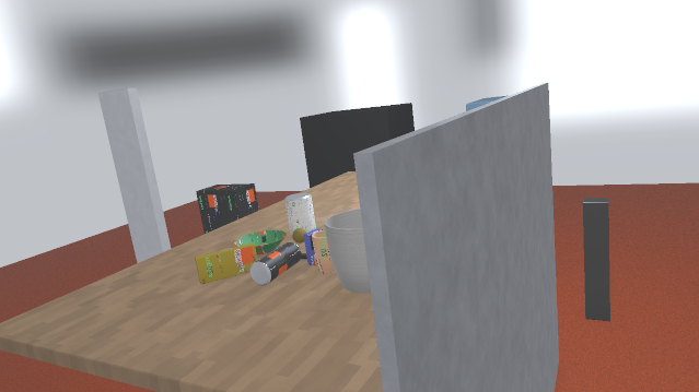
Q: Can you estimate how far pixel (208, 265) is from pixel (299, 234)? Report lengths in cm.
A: ~26.8 centimeters
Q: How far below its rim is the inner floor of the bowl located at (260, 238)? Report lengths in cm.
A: ~2.8 centimeters
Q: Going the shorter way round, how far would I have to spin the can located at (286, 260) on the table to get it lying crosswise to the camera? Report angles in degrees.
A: ~65 degrees
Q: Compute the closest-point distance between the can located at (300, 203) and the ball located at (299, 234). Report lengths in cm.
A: ~3.5 centimeters
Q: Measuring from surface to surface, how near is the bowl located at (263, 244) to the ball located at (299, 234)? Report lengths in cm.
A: ~1.7 centimeters
